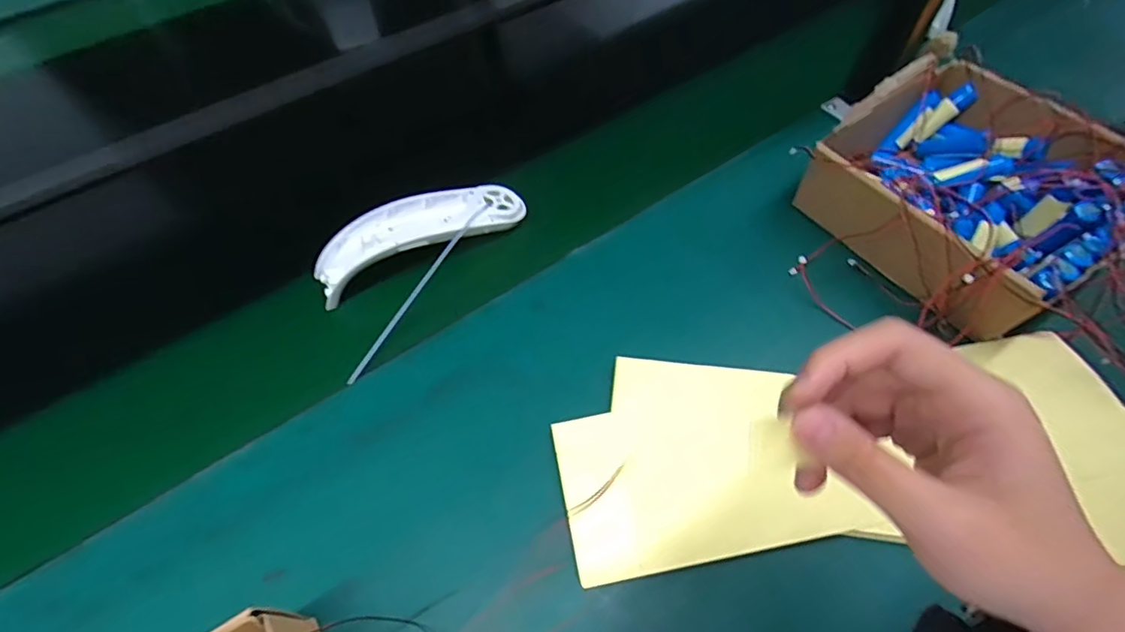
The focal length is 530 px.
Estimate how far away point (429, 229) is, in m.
0.464
